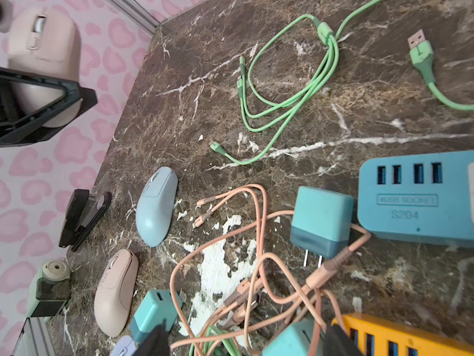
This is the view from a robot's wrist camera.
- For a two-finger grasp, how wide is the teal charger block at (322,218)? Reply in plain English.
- About 4.5 cm, judging by the image.
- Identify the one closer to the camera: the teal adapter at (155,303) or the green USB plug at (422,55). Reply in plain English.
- Should be the green USB plug.
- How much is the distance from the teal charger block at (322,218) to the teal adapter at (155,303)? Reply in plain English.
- 20.6 cm
